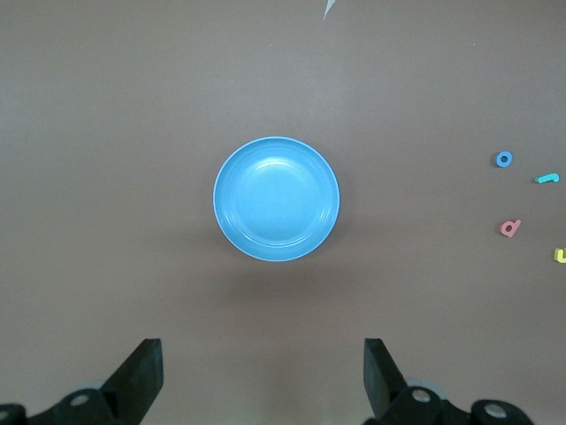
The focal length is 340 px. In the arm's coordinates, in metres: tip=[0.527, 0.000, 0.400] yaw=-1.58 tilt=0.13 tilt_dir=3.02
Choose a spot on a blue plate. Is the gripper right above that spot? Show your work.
Blue plate: pixel (276, 198)
Going straight down, the gripper lands at: (282, 202)
Error right in the image ≈ -0.010 m
Error up in the image ≈ 0.006 m
Image right, in the arm's axes = (cos(yaw), sin(yaw)) = (cos(-1.58), sin(-1.58)) = (-0.009, -1.000)
Image up, in the arm's axes = (-sin(yaw), cos(yaw)) = (1.000, -0.009)
Move = error right × image right + error up × image up = -0.010 × (-0.009, -1.000) + 0.006 × (1.000, -0.009) = (0.006, 0.010) m
New position = tip + move = (0.527, 0.000) + (0.006, 0.010) = (0.533, 0.010) m
Distance to move = √(0.006² + 0.010²) = 0.012 m
Lined up (within 0.02 m)? 0.012 < 0.02, so yes
